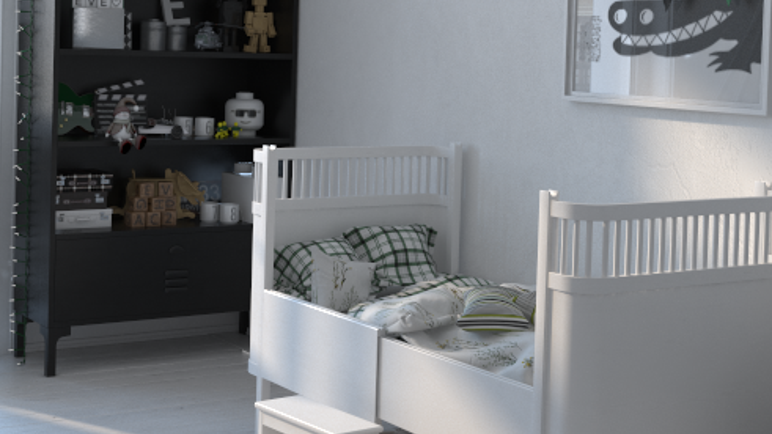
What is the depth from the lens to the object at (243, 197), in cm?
508.4
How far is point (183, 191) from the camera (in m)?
4.925
